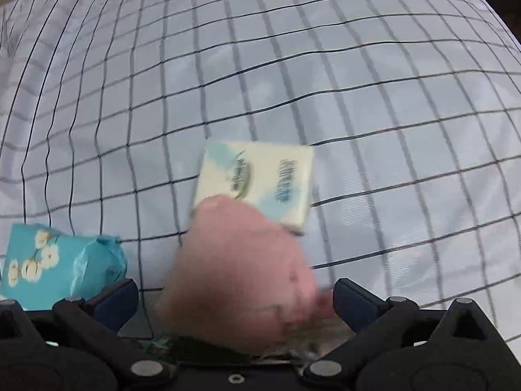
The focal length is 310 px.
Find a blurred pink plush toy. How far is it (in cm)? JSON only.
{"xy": [239, 277], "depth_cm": 14.7}
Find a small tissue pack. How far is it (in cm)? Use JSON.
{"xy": [263, 179], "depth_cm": 18.0}
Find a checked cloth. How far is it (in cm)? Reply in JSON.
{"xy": [353, 81], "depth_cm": 20.5}
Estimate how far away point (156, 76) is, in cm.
25.6
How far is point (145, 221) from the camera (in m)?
0.229
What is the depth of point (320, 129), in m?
0.204
